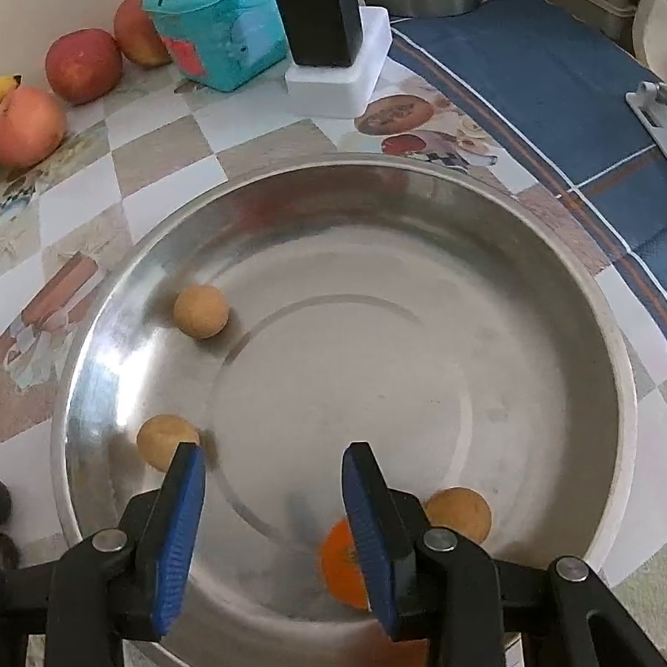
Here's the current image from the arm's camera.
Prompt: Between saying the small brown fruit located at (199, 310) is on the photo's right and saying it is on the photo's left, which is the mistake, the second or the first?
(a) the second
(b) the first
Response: b

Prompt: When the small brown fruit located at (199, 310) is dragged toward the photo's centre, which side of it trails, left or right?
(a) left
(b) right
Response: a

